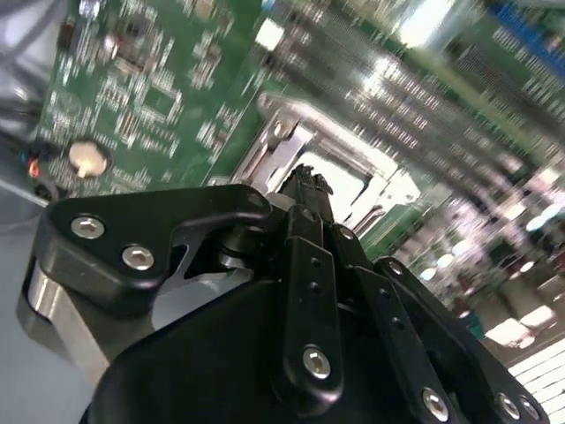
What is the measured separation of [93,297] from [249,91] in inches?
5.04

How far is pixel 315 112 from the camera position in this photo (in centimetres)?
17.2

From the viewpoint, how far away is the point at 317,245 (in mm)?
107

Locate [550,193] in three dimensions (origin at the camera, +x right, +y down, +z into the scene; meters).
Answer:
(0.147, -0.009, 0.189)

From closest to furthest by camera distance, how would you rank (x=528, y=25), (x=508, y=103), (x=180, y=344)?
(x=180, y=344)
(x=528, y=25)
(x=508, y=103)

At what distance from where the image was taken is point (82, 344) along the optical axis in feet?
0.214

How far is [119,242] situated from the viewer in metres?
0.071

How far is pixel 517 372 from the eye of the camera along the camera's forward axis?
0.697 feet

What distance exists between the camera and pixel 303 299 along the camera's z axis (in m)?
0.076

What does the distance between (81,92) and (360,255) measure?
0.517 ft

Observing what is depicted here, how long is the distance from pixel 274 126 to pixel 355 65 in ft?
0.153

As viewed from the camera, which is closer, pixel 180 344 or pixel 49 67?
pixel 180 344

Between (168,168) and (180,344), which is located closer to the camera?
(180,344)

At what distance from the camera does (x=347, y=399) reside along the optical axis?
0.065 meters

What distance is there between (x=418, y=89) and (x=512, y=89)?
1.71 inches

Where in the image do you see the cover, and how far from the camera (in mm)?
(352,169), 184 mm

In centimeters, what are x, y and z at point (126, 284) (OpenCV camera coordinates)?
(-2.8, 1.4, 6.4)

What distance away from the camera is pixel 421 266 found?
0.220 meters
